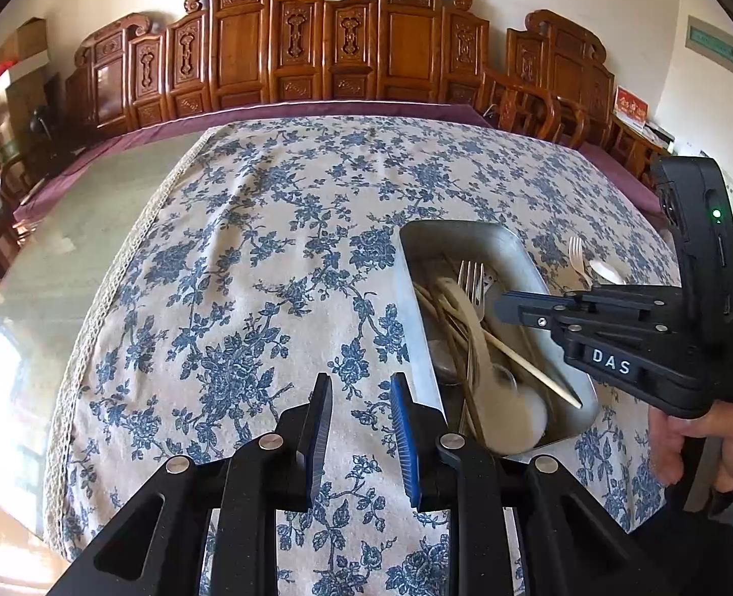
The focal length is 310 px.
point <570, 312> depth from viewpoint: 143 millimeters
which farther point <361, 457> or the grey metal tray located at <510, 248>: the grey metal tray located at <510, 248>
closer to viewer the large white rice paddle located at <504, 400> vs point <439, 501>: point <439, 501>
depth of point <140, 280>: 283 millimeters
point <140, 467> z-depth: 166 millimeters
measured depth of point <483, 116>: 1061 millimeters
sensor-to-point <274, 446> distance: 75 millimeters
